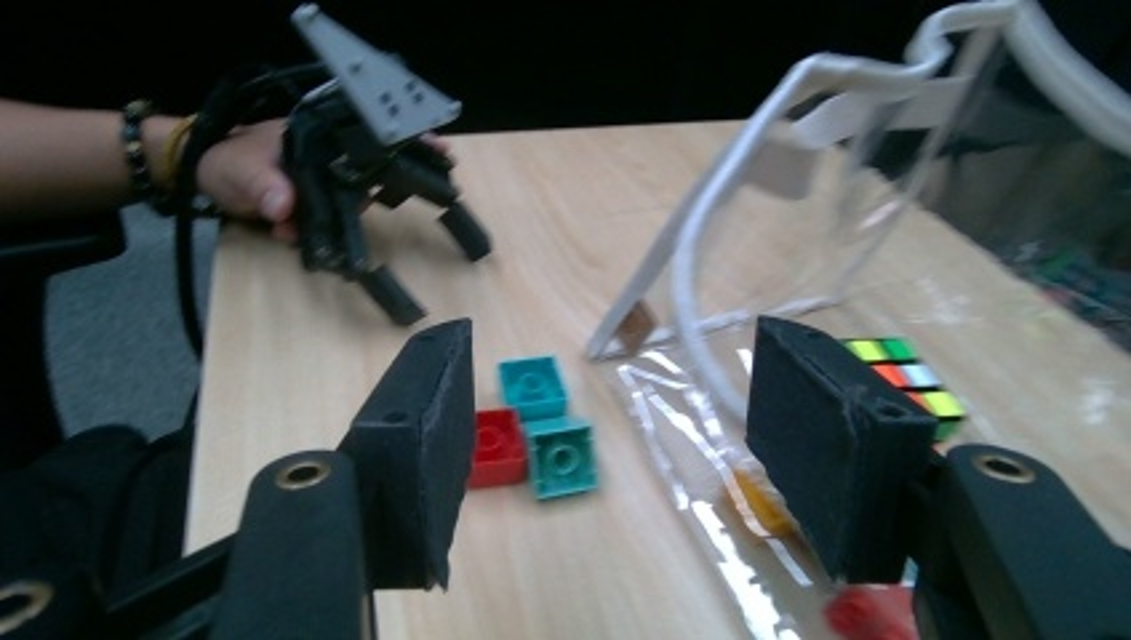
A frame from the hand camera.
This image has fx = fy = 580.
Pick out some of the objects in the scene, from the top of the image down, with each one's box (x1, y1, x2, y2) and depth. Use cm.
1. beaded bracelet: [120, 99, 160, 203], 36.4 cm
2. Rubik's cube: [843, 336, 966, 443], 29.7 cm
3. teal toy block: [499, 355, 568, 421], 31.2 cm
4. red object: [469, 408, 528, 488], 27.7 cm
5. teal toy block: [523, 416, 598, 499], 28.1 cm
6. yellow object: [734, 469, 795, 536], 27.9 cm

